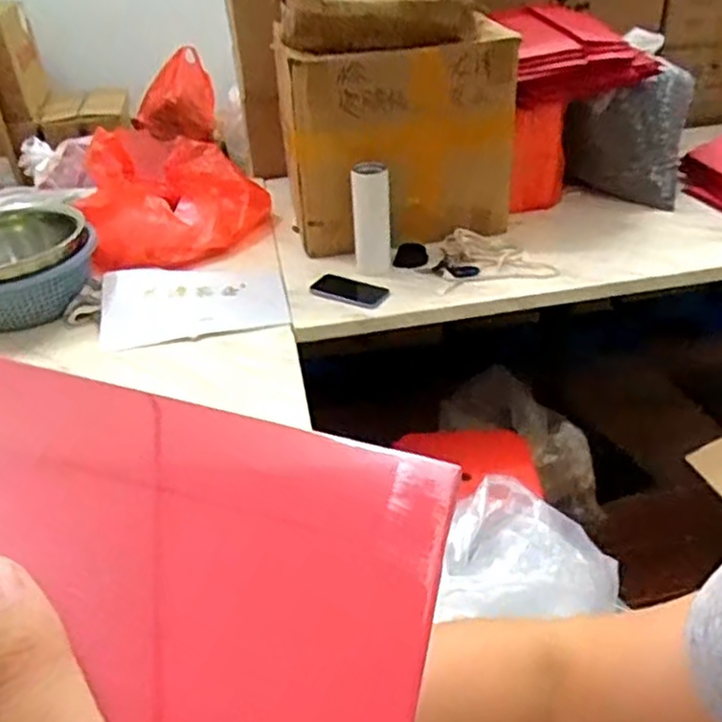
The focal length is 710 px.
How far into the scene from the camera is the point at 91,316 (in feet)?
4.235

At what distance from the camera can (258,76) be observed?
164.4 cm

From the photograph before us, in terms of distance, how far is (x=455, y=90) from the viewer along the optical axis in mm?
1283

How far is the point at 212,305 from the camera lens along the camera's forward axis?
4.256 feet

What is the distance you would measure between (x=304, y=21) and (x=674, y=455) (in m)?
1.425

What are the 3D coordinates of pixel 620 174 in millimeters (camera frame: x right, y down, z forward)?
(564, -405, 1555)

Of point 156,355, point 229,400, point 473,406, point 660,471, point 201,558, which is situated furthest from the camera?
point 660,471

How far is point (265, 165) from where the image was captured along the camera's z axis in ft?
5.873

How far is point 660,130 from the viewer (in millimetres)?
1517

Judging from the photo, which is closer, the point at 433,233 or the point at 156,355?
the point at 156,355

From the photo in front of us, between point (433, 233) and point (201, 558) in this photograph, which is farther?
point (433, 233)

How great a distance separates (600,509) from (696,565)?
0.228 metres

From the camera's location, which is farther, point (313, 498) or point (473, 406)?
point (473, 406)

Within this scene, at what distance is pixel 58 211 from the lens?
1.339m

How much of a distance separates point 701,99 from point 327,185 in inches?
50.87

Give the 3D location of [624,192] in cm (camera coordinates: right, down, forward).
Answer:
(57.9, -36.9, 156.9)

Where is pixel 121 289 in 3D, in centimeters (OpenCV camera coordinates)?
(-44.3, -13.2, 131.8)

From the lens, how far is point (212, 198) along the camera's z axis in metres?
1.536

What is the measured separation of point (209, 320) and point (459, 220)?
541 mm

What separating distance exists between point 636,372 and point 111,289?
1306 millimetres

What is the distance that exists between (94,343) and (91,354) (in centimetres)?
2.6

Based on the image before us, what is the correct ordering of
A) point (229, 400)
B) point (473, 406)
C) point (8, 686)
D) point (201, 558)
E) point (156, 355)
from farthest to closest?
1. point (473, 406)
2. point (156, 355)
3. point (229, 400)
4. point (201, 558)
5. point (8, 686)

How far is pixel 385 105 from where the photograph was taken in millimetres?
1270
